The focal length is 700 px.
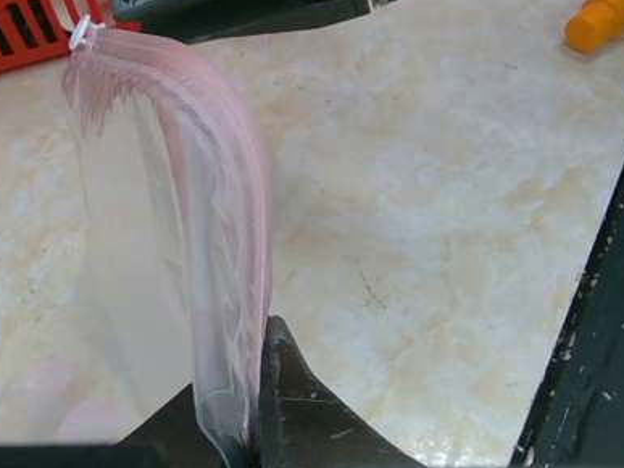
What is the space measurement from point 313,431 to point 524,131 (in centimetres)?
38.4

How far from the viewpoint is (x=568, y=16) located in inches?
19.65

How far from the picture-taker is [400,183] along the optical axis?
1.377ft

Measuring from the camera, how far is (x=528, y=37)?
48.8 centimetres

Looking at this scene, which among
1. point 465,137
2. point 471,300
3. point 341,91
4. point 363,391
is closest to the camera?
point 363,391

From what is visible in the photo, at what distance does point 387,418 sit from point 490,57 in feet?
0.874

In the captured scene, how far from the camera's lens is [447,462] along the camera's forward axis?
1.056 ft

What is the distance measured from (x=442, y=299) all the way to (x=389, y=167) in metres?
0.096

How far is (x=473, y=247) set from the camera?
15.34 inches

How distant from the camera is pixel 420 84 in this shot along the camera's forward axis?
1.534 ft

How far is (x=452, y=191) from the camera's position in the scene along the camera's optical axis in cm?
41.4

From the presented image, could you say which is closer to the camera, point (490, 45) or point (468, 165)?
point (468, 165)

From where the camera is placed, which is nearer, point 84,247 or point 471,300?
point 471,300

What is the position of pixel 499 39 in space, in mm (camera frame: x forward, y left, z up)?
(490, -127, 133)

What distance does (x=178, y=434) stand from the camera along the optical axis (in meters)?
0.084

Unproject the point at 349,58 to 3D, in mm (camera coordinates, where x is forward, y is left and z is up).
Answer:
(488, -25, 121)

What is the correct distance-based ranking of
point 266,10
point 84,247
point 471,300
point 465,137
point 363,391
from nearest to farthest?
point 266,10, point 363,391, point 471,300, point 84,247, point 465,137

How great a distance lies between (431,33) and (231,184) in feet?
1.467

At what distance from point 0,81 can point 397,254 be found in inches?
12.65

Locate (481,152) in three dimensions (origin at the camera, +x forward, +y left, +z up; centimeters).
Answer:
(43.0, -10.1, 4.9)

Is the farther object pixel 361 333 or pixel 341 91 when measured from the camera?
pixel 341 91

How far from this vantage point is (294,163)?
434 mm

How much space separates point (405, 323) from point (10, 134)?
0.297m
